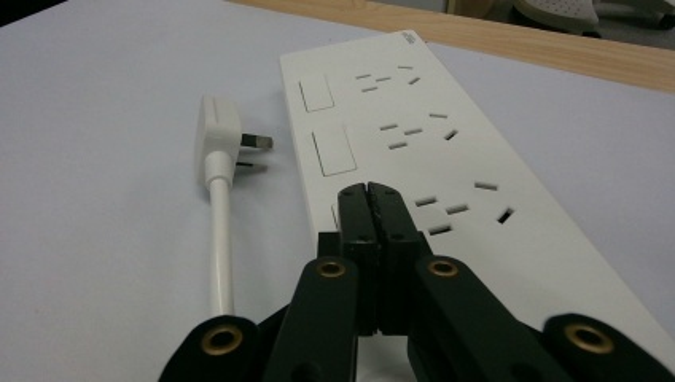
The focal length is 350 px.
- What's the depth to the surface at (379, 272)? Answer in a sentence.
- The estimated depth of the surface at (379, 272) from the camera is 3.1 in.
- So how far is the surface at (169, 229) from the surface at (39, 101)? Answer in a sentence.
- The distance from the surface at (169, 229) to the surface at (39, 101) is 7.4 in.
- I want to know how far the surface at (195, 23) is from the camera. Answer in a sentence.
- The surface at (195, 23) appears at a camera distance of 12.5 in.
